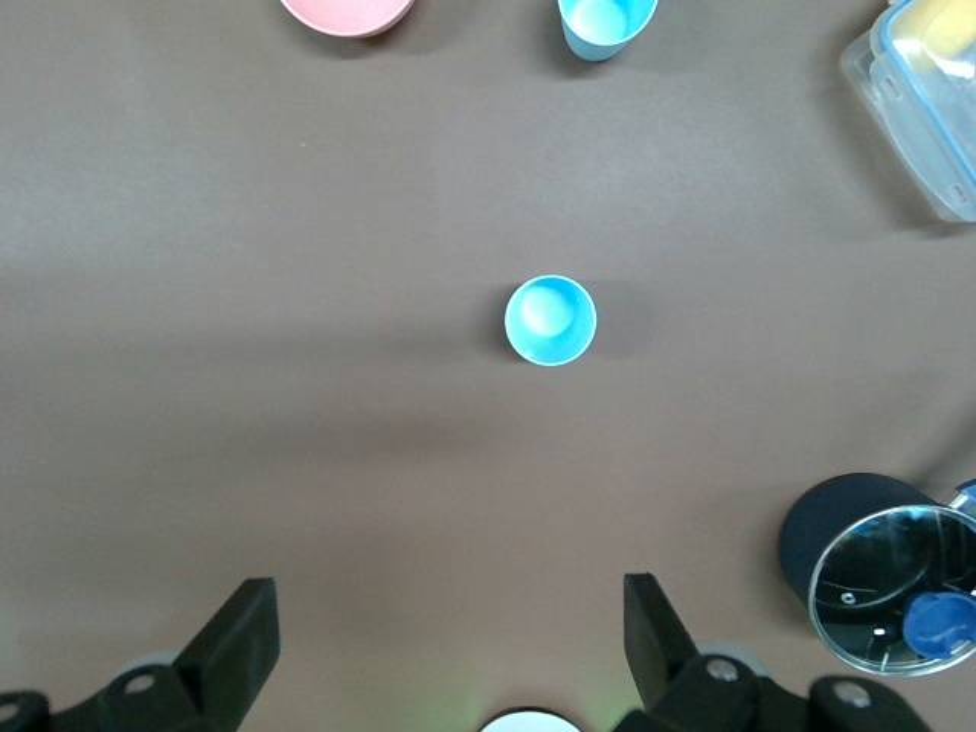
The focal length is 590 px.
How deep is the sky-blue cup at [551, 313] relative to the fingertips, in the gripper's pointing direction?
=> 401 mm.
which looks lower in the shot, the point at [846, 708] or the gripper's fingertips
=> The point at [846, 708].
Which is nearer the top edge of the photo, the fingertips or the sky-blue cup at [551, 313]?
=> The sky-blue cup at [551, 313].
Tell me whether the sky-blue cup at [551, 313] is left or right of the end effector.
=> Right.
